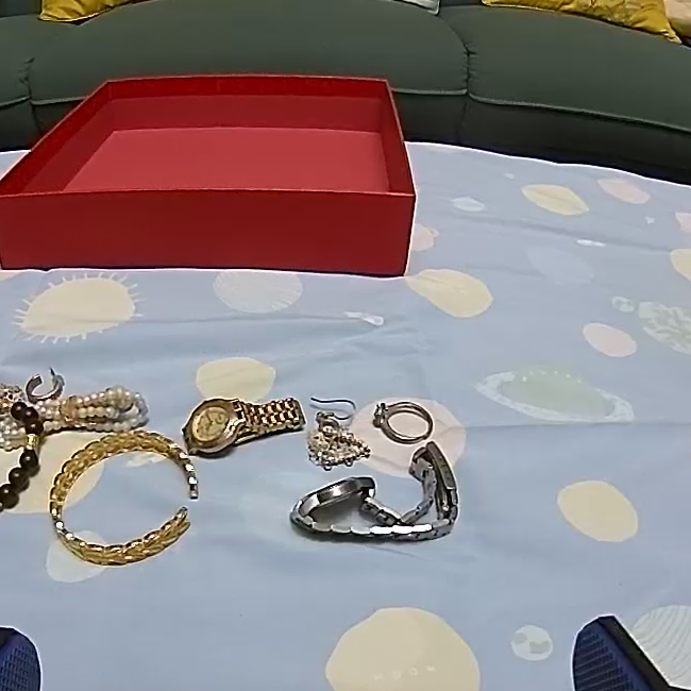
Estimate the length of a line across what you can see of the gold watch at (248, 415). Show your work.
True size ~ 4.9 cm
Opposite edges: (183, 435), (298, 401)
Size in the image = sqrt((298 - 183)**2 + (435 - 401)**2) = 120 px
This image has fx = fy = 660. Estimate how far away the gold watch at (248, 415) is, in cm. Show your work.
Distance = focal length * true size / size in the image = 660 * 4.9 / 120 = 27.0 cm
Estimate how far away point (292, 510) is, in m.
0.23
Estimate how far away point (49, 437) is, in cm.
26.3
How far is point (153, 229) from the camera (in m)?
0.34
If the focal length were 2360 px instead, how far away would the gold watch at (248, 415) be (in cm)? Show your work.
Distance = focal length * true size / size in the image = 2360 * 4.9 / 120 = 96.4 cm
